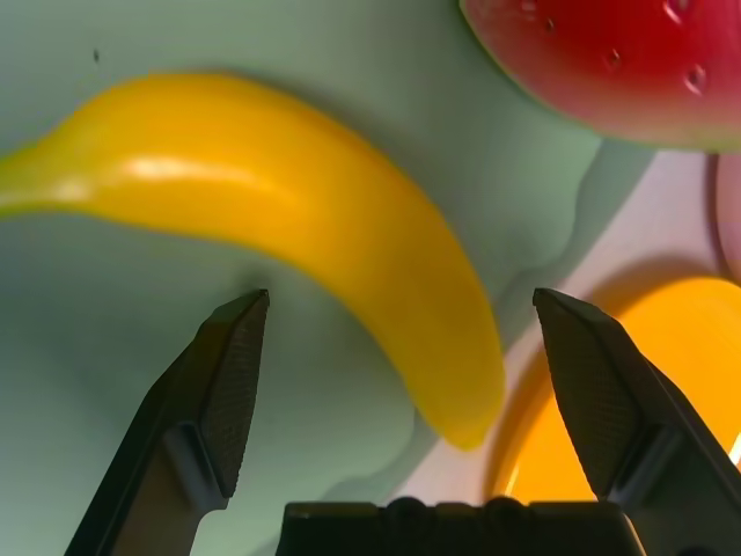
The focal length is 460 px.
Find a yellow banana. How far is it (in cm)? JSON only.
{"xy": [217, 156], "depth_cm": 10.6}
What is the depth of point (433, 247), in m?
0.130
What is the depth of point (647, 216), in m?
0.185
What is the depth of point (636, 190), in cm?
17.9
